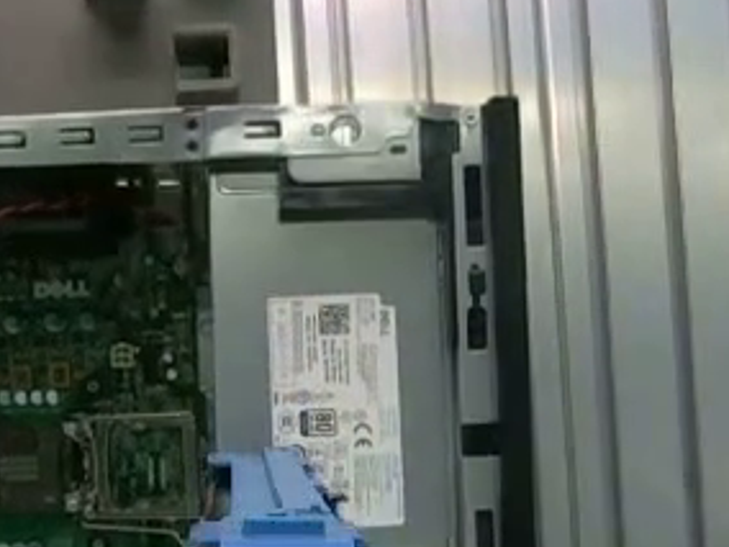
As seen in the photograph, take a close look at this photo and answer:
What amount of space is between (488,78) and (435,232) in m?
0.199

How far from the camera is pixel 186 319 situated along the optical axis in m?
0.473

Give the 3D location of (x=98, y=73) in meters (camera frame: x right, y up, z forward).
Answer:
(-0.129, 0.097, 0.488)

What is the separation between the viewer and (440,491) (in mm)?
342

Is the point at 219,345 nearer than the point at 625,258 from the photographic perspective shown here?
Yes

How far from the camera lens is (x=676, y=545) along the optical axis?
0.522 m

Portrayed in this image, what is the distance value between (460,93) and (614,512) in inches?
8.69

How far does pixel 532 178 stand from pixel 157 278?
0.192 meters

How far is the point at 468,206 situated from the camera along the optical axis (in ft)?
1.123

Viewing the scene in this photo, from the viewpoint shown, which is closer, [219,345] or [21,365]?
[219,345]

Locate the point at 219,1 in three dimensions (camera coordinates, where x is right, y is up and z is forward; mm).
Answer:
(-72, 133, 503)

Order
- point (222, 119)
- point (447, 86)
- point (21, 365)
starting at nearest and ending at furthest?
point (222, 119) → point (21, 365) → point (447, 86)

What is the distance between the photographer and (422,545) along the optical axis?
0.340 m

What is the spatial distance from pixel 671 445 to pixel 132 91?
31.7cm

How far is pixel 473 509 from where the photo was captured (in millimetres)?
335

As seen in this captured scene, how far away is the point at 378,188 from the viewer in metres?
0.341

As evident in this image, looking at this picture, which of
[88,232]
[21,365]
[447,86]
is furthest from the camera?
[447,86]

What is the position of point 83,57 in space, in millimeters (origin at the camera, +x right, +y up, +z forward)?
(-136, 105, 488)

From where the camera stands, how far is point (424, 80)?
20.53 inches

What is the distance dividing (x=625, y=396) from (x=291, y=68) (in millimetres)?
232

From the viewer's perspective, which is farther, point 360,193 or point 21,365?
point 21,365

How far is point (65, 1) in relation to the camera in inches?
19.25

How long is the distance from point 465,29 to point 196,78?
5.60 inches
